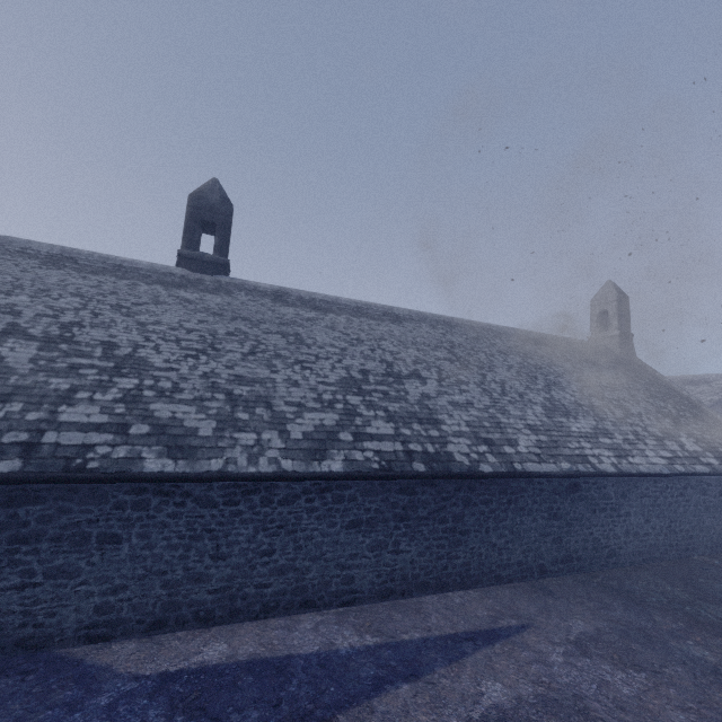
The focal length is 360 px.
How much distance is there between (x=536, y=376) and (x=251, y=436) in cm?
1212

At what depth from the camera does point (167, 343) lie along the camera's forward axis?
9.95 meters

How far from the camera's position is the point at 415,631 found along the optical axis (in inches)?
284

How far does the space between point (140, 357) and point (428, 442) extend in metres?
7.77

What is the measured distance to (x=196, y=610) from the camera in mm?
6887

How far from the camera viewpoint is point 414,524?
8.76 metres

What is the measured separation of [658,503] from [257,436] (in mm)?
13348

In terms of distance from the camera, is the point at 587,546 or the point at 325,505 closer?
the point at 325,505

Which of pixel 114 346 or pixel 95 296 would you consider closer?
pixel 114 346

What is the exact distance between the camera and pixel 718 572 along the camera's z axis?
11.3 m

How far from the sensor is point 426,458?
9234mm

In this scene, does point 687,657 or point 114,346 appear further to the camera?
point 114,346

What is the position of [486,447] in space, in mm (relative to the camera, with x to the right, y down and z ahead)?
(3610, 2477, 10359)

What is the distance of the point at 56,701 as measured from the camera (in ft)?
16.6

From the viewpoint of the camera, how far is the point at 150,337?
991 cm

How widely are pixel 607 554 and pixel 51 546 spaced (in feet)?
46.0

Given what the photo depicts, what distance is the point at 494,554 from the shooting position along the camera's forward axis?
952 centimetres

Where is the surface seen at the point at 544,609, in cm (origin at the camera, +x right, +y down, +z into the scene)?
(424, 576, 836)

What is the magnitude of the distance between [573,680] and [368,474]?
16.2 ft

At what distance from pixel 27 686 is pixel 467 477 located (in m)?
8.76

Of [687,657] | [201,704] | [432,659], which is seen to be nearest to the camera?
[201,704]

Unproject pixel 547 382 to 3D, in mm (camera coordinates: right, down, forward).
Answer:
(7730, 911, 14945)

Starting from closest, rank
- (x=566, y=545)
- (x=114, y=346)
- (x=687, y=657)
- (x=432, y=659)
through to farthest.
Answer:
(x=432, y=659)
(x=687, y=657)
(x=114, y=346)
(x=566, y=545)
